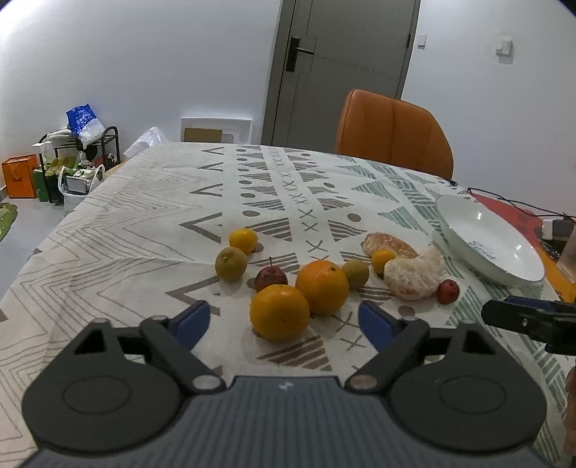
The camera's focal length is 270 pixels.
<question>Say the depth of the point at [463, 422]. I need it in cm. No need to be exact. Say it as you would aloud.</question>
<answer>four centimetres</answer>
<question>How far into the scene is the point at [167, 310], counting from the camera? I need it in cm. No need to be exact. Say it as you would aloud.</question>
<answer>eighteen centimetres</answer>
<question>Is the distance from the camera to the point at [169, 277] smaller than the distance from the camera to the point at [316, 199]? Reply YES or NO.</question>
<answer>YES</answer>
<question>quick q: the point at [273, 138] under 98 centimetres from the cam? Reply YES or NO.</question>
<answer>NO</answer>
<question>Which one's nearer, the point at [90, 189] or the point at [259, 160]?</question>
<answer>the point at [259, 160]</answer>
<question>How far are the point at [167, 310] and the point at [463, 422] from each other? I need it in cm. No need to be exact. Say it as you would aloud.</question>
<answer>nineteen centimetres</answer>
